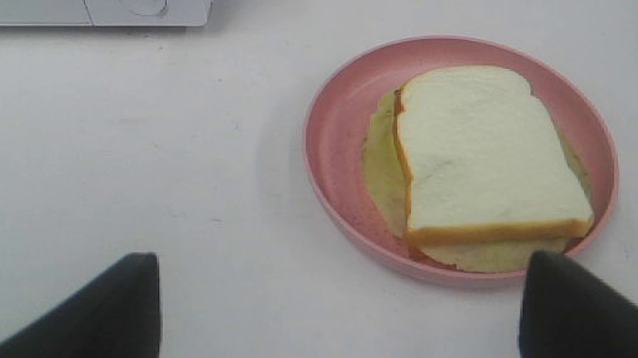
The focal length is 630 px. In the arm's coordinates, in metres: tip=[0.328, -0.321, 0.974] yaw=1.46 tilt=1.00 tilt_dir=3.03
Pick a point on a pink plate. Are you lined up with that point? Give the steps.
Pink plate: pixel (337, 127)
Going straight down, the gripper lands: below the image
Offset right in the image ≈ 0.003 m
Offset up in the image ≈ 0.225 m
Image right, in the arm's axes = (cos(yaw), sin(yaw)) = (cos(1.46), sin(1.46)) = (0.111, 0.994)
Image up, in the arm's axes = (-sin(yaw), cos(yaw)) = (-0.994, 0.111)
Move = offset right × image right + offset up × image up = 0.003 × (0.111, 0.994) + 0.225 × (-0.994, 0.111) = (-0.223, 0.028) m
Goal = tip + move = (0.328, -0.321) + (-0.223, 0.028) = (0.105, -0.293) m
Length of the move = √((-0.223)² + 0.028²) = 0.225 m
Lined up (within 0.02 m)? 0.225 ≥ 0.02, so no
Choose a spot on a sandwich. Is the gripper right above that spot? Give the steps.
Sandwich: pixel (488, 160)
Going straight down, the gripper lands: below the image
Offset right in the image ≈ 0.094 m
Offset up in the image ≈ 0.166 m
Image right, in the arm's axes = (cos(yaw), sin(yaw)) = (cos(1.46), sin(1.46)) = (0.111, 0.994)
Image up, in the arm's axes = (-sin(yaw), cos(yaw)) = (-0.994, 0.111)
Move = offset right × image right + offset up × image up = 0.094 × (0.111, 0.994) + 0.166 × (-0.994, 0.111) = (-0.155, 0.112) m
Goal = tip + move = (0.328, -0.321) + (-0.155, 0.112) = (0.173, -0.209) m
Length of the move = √((-0.155)² + 0.112²) = 0.191 m
Lined up (within 0.02 m)? 0.191 ≥ 0.02, so no
